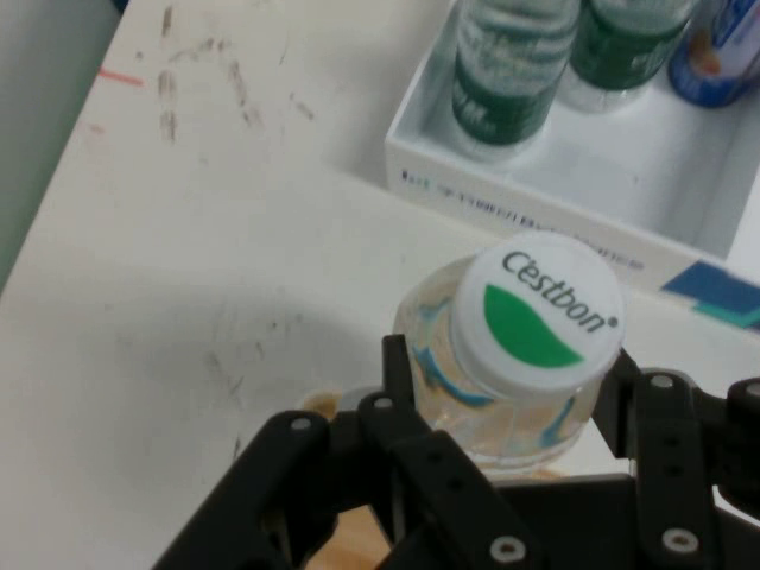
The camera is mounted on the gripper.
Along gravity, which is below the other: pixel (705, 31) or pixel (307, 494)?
Pixel (705, 31)
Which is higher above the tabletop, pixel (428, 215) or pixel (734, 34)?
Pixel (734, 34)
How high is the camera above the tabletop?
17.2 inches
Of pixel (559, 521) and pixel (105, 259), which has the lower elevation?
Pixel (105, 259)
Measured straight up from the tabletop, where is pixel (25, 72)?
0.7 inches
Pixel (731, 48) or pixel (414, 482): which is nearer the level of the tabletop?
Pixel (731, 48)
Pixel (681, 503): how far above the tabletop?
12.9 inches
